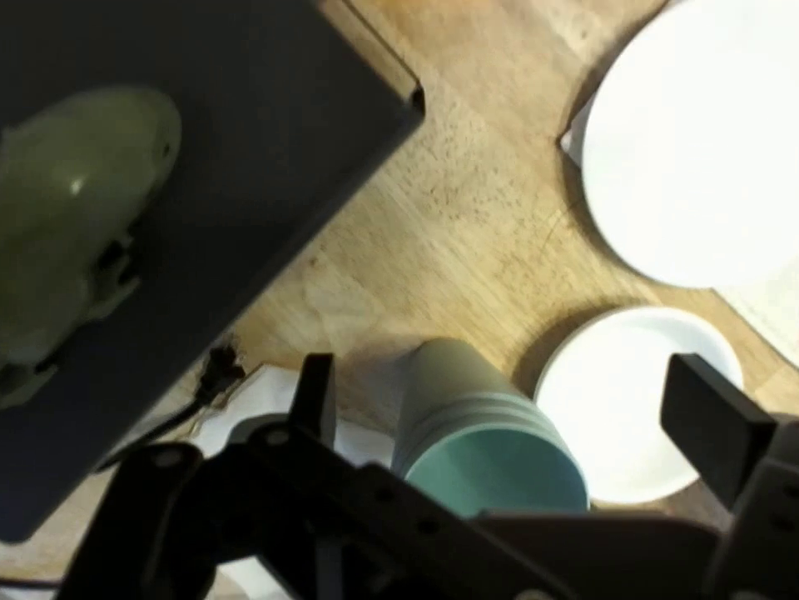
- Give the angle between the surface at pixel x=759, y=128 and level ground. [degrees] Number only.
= 1
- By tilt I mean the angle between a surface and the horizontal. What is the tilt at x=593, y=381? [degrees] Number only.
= 10
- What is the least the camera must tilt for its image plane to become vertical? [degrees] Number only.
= 74
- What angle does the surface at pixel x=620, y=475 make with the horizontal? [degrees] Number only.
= 23
